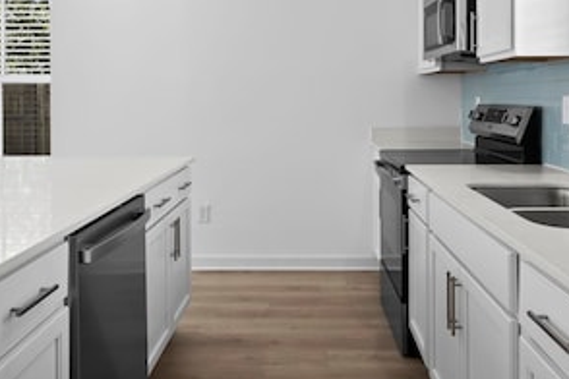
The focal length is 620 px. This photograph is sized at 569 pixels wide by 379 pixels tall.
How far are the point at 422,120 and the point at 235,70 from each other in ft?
4.29

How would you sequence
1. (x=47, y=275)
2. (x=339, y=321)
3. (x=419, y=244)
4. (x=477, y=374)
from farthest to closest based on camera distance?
(x=339, y=321)
(x=419, y=244)
(x=477, y=374)
(x=47, y=275)

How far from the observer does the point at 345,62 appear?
4.11 metres

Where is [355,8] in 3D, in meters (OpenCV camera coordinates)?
(0.48, -1.22, 4.05)

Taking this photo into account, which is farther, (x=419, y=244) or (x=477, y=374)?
(x=419, y=244)

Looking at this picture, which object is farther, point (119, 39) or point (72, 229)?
point (119, 39)

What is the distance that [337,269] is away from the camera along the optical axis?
4.29m

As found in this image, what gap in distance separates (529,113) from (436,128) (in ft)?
4.56

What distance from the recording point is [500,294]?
1.50 m

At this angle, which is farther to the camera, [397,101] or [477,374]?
[397,101]

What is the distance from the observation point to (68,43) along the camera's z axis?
4.18m

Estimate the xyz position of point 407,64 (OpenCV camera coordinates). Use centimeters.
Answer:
(83, -84, 408)

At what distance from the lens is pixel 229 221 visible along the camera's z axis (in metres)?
4.29

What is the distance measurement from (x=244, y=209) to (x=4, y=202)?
257 centimetres

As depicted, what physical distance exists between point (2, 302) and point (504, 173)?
195cm

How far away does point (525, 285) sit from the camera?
52.8 inches

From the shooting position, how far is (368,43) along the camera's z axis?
161 inches

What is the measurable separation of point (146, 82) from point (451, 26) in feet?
7.20

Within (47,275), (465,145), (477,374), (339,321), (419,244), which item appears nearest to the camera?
(47,275)

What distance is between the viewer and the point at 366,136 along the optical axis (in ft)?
13.7

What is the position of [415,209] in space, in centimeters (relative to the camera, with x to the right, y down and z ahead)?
(54, 8, 261)

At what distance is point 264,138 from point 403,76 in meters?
1.03

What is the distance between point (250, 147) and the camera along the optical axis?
13.9 feet
